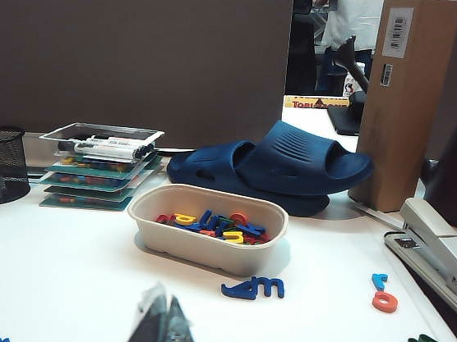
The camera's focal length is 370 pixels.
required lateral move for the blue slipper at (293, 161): right
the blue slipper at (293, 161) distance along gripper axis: 382 millimeters
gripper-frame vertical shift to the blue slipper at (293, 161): 190 millimeters down
